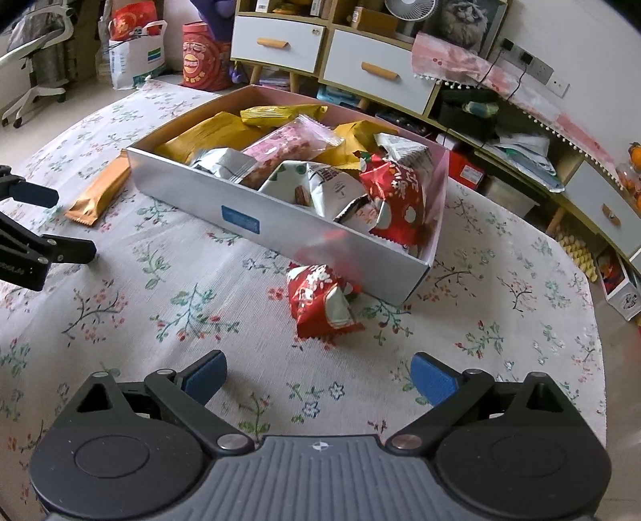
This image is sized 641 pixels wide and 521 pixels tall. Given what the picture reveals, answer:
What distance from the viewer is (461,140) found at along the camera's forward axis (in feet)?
2.745

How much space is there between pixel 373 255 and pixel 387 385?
0.256 feet

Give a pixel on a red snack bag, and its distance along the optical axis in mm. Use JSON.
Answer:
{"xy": [323, 303], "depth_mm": 147}

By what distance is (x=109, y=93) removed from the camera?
105.3cm

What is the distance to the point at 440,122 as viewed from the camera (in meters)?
0.801

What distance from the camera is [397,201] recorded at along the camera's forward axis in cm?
17.3

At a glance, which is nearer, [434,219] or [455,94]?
[434,219]

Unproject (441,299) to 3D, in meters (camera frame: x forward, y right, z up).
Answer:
(0.216, 0.092, -0.012)

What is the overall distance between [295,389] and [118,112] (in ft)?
1.492

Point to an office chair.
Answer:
[32, 68]

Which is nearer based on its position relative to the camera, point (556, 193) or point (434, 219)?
point (434, 219)

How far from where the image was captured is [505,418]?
0.057 meters

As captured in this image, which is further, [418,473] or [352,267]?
[352,267]

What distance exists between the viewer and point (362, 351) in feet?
0.583

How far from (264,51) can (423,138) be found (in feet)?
3.008

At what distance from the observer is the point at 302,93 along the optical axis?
0.977 m

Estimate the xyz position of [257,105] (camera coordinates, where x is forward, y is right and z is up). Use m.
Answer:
(0.313, -0.080, 0.218)

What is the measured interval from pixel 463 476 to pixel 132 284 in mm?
206

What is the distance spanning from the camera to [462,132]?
2.578 ft
